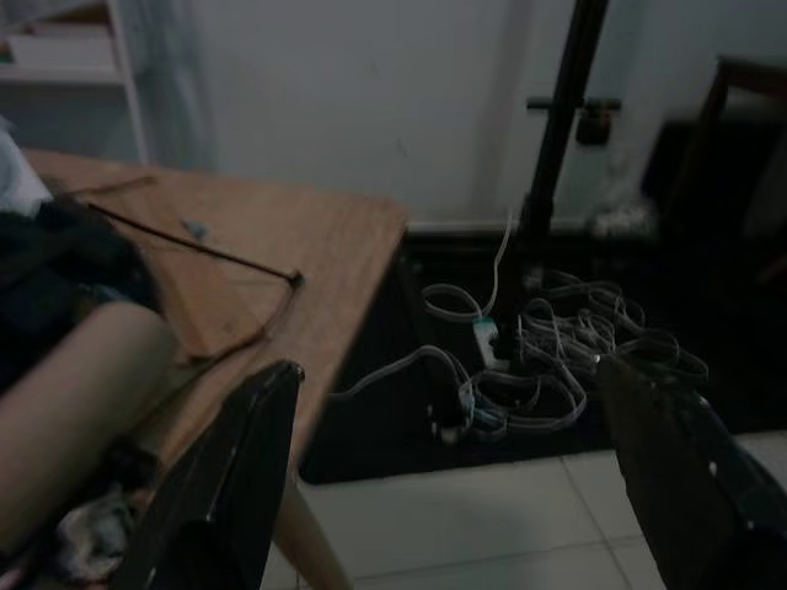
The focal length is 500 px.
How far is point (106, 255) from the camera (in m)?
0.249
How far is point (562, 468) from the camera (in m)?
1.022
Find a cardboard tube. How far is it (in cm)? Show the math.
Position in the image: (80, 398)
Opposite edges: (21, 379), (103, 455)
Span in the image = sqrt((103 - 21)^2 + (455 - 379)^2) = 112 px
Actual span: about 4.2 cm
Depth = focal length * actual span / span in the image = 500 * 4.2 / 112 = 18.8 cm
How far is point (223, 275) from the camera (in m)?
0.311
